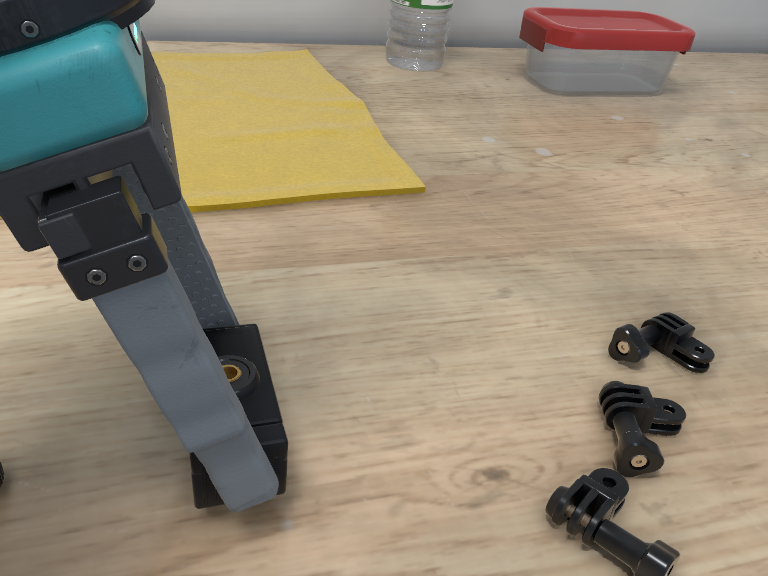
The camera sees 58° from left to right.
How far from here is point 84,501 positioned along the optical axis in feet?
0.808

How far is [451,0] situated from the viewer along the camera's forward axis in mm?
694

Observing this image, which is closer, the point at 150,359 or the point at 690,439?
the point at 150,359

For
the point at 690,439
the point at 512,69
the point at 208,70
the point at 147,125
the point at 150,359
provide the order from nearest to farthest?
the point at 147,125
the point at 150,359
the point at 690,439
the point at 208,70
the point at 512,69

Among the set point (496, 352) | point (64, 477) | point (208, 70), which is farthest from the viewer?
point (208, 70)

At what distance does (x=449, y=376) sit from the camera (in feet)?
1.057

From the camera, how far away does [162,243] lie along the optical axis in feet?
0.546

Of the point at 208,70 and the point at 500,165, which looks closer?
the point at 500,165

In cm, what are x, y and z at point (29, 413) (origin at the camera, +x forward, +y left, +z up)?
(27.8, 14.3, -5.1)

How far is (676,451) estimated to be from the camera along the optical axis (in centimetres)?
29.6

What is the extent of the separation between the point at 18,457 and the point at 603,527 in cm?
21.7

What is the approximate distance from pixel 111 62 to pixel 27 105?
0.019 metres

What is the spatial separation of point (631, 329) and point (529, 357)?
0.168 feet

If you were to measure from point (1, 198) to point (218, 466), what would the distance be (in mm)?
101

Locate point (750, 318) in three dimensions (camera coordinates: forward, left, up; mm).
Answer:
(389, -207, -17)

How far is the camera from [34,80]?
139 millimetres

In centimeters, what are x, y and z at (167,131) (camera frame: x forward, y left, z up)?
(18.2, 5.7, 4.1)

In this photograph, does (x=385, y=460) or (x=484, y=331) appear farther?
(x=484, y=331)

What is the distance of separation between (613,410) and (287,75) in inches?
18.92

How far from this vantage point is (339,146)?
0.526m

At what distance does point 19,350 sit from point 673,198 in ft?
1.453

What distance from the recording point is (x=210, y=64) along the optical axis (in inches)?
26.00

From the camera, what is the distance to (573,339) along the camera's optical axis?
0.356 metres
